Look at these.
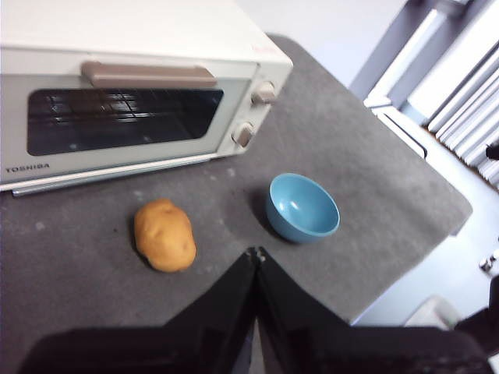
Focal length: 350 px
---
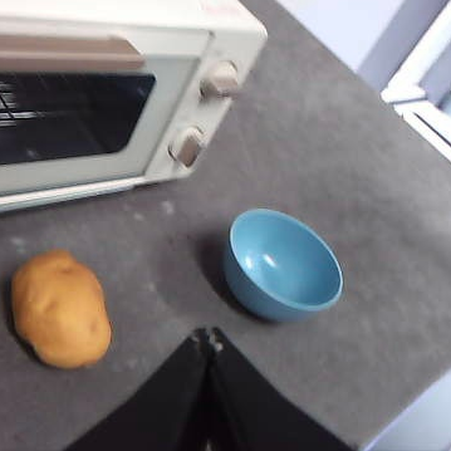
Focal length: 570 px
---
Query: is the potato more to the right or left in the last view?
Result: left
